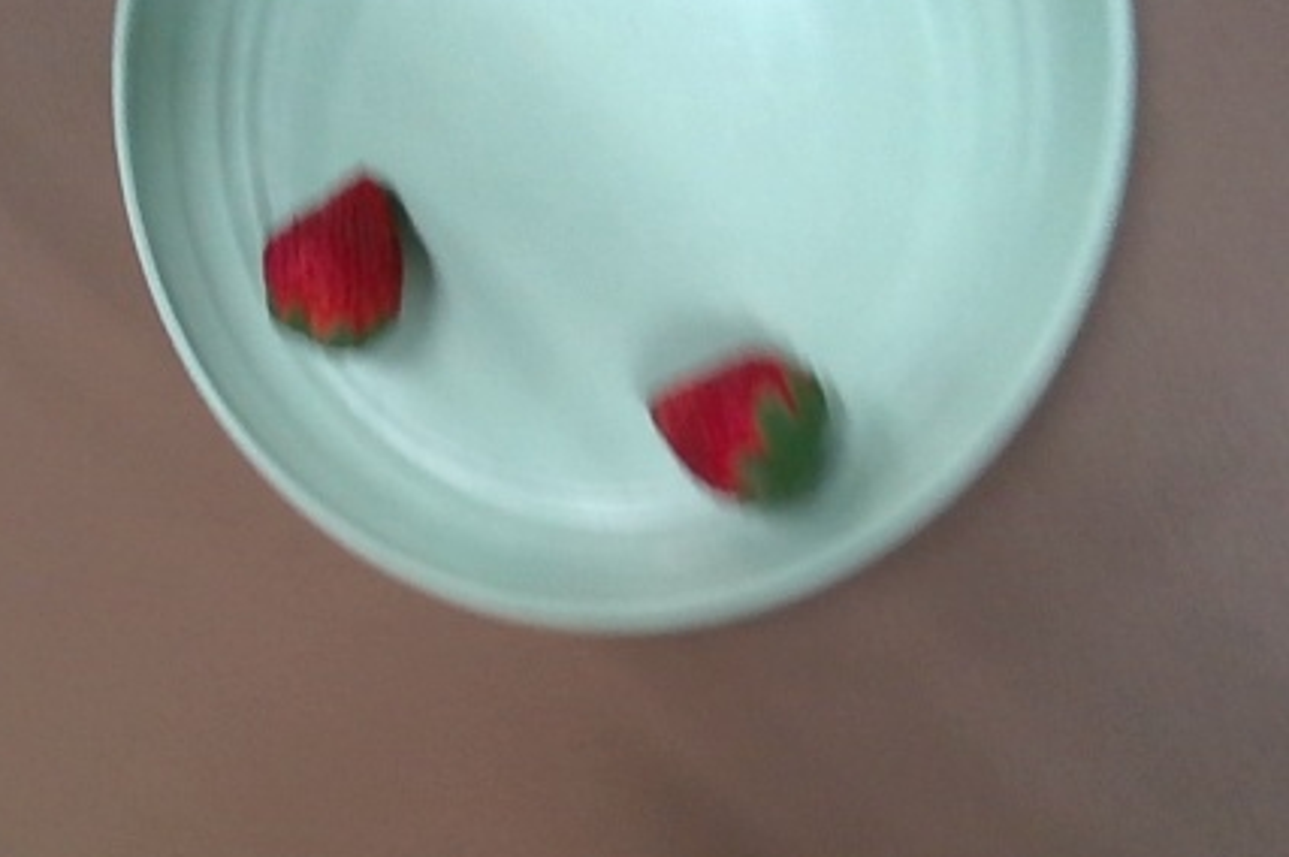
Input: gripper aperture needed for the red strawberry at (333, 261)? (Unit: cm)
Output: Best guess: 3.0 centimeters.
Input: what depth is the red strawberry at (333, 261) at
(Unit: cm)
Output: Roughly 25.3 centimeters from the viewpoint.
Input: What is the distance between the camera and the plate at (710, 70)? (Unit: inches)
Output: It's roughly 9.0 inches from the lens.
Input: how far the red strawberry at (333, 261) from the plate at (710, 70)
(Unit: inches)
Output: Straight line: 3.4 inches.
